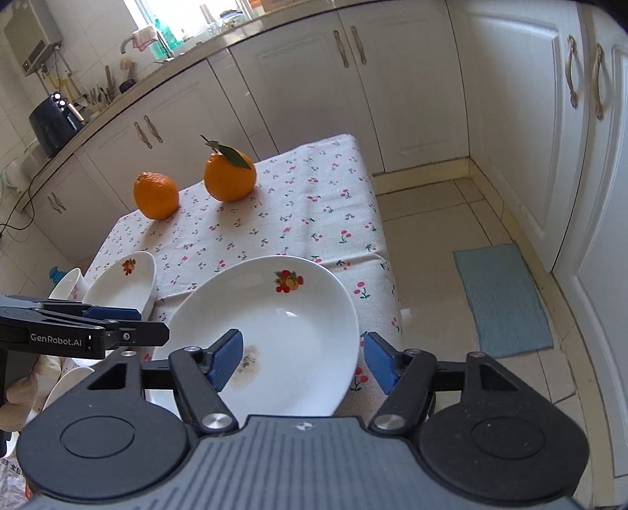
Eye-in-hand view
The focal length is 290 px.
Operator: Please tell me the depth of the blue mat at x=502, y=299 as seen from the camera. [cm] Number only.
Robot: 71.5
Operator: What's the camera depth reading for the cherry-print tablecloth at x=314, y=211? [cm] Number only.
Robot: 34.9
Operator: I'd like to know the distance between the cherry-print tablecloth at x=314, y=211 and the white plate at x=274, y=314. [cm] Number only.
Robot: 14.5
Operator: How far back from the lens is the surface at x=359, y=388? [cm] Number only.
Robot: 19.2
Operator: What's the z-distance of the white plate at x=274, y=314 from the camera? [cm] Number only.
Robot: 26.4
